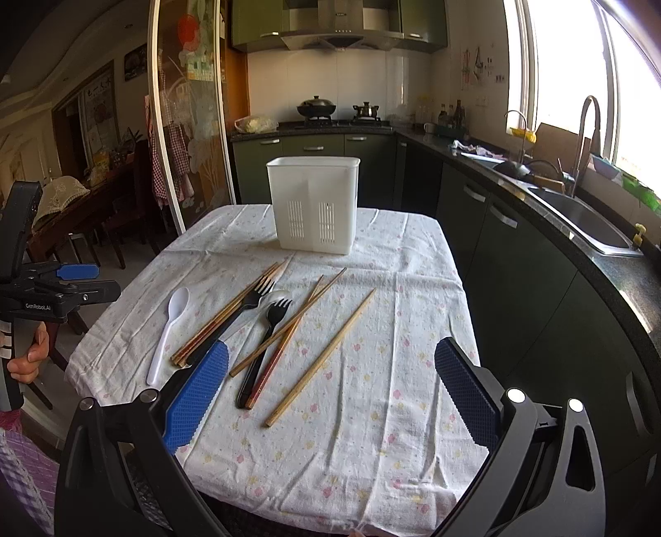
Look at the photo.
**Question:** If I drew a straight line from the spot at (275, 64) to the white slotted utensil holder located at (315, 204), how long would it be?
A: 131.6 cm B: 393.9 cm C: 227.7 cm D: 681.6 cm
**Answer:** C

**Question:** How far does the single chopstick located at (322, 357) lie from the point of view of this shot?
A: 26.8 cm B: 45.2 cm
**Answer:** A

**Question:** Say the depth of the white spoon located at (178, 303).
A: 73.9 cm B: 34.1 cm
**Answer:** B

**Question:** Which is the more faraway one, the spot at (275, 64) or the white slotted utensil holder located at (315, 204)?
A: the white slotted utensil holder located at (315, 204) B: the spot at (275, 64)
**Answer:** B

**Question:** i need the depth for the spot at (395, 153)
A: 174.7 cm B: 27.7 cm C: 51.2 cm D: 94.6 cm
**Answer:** A

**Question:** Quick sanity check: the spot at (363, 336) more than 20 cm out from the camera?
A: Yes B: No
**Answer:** A

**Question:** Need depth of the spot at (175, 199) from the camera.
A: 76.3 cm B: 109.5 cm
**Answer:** B

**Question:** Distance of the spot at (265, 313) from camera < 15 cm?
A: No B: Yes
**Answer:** A

